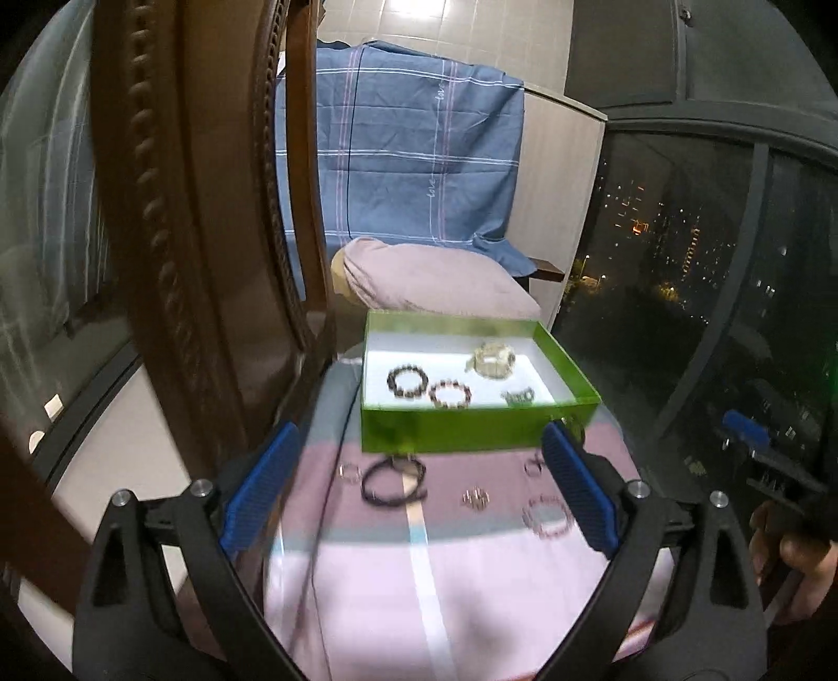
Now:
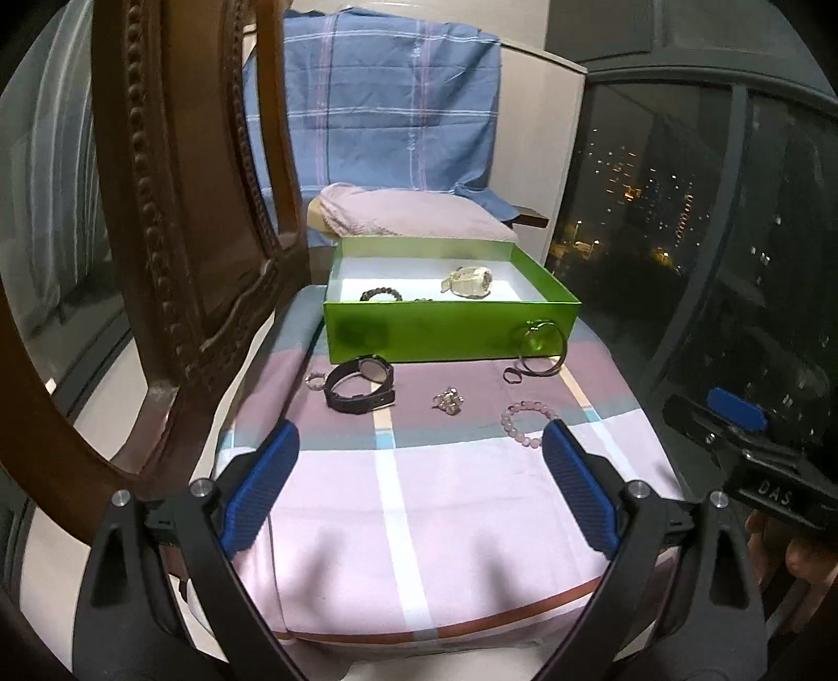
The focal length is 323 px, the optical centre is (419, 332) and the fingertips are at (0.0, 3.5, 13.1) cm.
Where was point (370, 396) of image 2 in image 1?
[405, 497]
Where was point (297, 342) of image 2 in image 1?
[330, 433]
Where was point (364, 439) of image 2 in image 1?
[398, 534]
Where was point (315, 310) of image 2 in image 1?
[344, 395]
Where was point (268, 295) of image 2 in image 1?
[304, 391]
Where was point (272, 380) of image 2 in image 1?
[310, 482]
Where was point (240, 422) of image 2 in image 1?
[286, 527]
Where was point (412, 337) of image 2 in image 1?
[440, 430]
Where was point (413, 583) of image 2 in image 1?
[444, 657]
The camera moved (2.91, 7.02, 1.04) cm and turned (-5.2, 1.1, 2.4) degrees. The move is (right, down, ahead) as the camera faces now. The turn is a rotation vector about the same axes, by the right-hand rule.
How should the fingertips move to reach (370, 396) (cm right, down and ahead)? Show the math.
Match in image 1: (405, 497)
Lens distortion: too large to triangulate
Estimated depth ≈ 26.6 cm
Right of the camera = (x - centre x) * depth / focal length = (370 - 419) * 26.6 / 323 = -4.0 cm
Down from the camera = (y - centre y) * depth / focal length = (396 - 332) * 26.6 / 323 = 5.3 cm
Offset = (right, down, depth) - fingertips = (-4.0, 5.3, 26.6) - (0.0, 3.5, 13.1) = (-4.0, 1.8, 13.5) cm
Would the fingertips close on that exact spot? no
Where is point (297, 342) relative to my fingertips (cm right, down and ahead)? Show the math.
Match in image 1: (330, 433)
Lens distortion: too large to triangulate
Estimated depth ≈ 30.7 cm
Right of the camera ≈ -12.2 cm
Down from the camera ≈ 1.0 cm
Offset = (right, down, depth) - fingertips = (-12.2, 1.0, 30.7) - (0.0, 3.5, 13.1) = (-12.2, -2.5, 17.6) cm
Would the fingertips close on that exact spot? no
